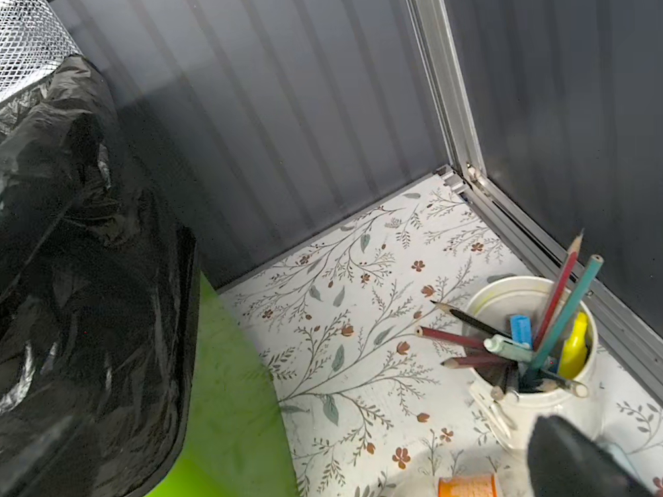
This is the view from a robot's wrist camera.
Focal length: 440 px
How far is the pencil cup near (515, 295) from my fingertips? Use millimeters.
324
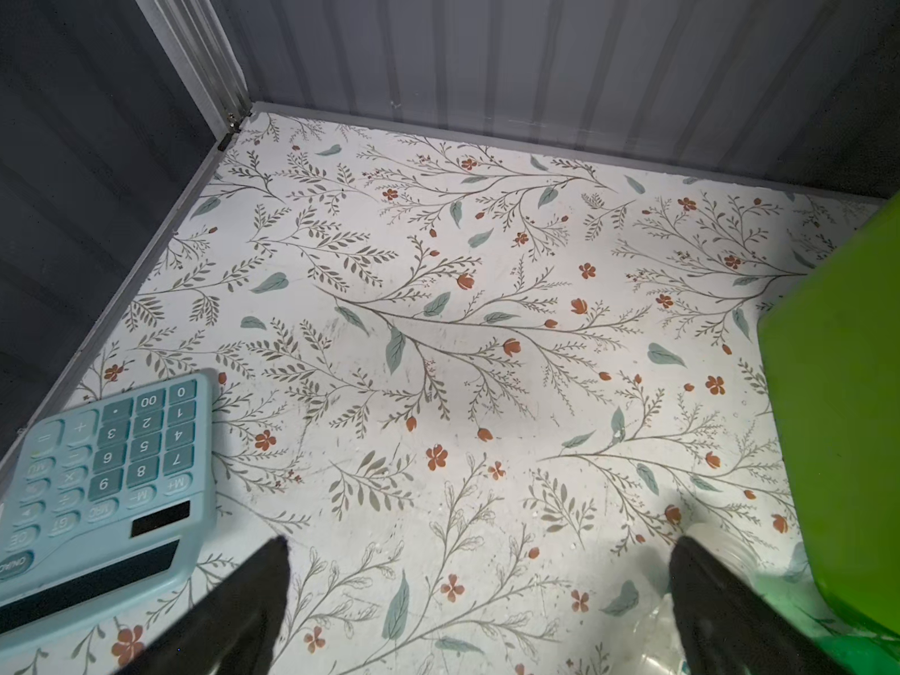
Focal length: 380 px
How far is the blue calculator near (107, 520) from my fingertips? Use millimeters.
275
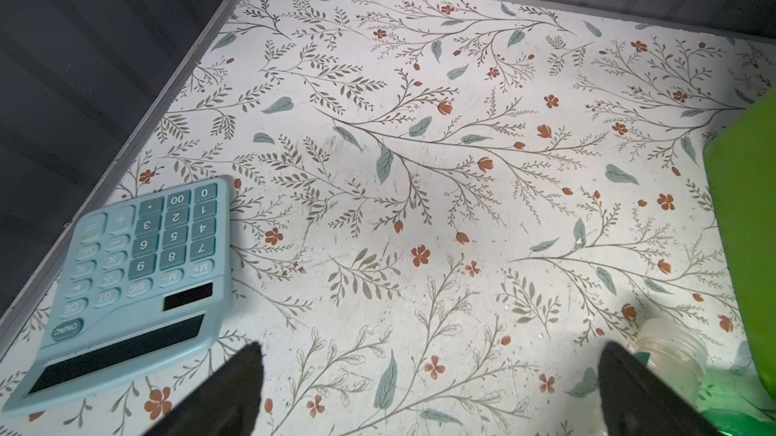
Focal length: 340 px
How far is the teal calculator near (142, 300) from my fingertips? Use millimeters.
259
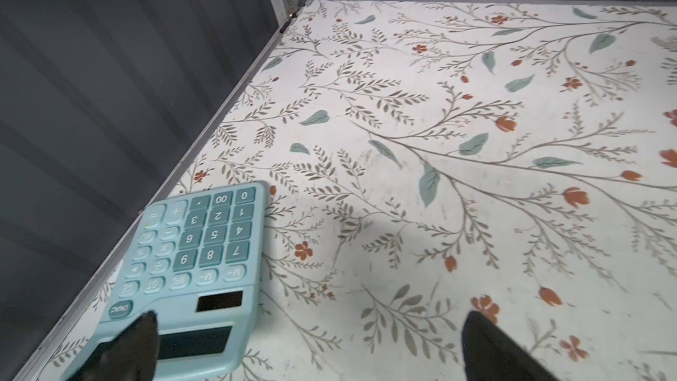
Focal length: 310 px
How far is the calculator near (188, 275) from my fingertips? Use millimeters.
164
